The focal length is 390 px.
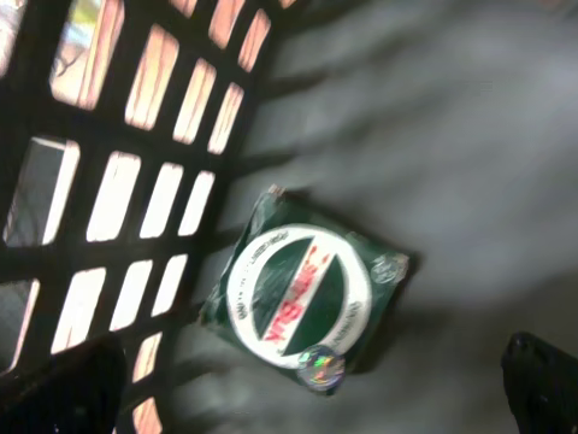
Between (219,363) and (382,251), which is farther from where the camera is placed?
(219,363)

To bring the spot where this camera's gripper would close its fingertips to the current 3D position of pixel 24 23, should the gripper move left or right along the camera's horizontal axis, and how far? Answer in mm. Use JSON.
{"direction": "left", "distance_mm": 60}

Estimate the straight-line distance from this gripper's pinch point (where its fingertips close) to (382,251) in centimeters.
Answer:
6.9

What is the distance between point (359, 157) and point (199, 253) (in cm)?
8.5

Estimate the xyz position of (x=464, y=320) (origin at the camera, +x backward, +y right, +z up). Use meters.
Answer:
(-0.166, 0.077, -0.045)

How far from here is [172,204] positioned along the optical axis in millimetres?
154

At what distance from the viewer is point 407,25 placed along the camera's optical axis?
0.547ft

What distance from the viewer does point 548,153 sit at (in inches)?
6.23

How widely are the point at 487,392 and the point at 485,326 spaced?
1.15 inches

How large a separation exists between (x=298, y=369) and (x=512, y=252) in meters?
0.103

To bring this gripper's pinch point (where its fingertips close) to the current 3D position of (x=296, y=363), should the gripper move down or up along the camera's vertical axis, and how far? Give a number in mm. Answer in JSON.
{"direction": "down", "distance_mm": 25}

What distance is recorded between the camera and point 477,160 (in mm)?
163

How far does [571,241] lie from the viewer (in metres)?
0.158

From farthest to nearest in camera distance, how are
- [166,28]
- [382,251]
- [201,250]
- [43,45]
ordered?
[201,250] > [382,251] > [166,28] > [43,45]

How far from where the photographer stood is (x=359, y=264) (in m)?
0.154

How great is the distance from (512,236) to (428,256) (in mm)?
36

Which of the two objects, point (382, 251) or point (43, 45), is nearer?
point (43, 45)

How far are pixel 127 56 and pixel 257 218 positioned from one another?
0.078m

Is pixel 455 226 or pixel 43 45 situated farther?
pixel 455 226

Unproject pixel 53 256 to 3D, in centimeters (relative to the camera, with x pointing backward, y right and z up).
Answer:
(-11.4, -6.6, -1.1)

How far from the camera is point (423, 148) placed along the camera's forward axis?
167mm

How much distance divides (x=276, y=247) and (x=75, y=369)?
0.091 m

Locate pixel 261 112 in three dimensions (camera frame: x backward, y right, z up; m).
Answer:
(-0.177, -0.012, 0.047)

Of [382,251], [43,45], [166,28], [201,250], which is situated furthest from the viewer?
[201,250]

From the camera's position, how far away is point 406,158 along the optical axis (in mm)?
168

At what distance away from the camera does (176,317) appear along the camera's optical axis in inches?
7.38

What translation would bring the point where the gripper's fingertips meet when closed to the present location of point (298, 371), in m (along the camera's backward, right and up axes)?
(-0.063, -0.001, -0.029)
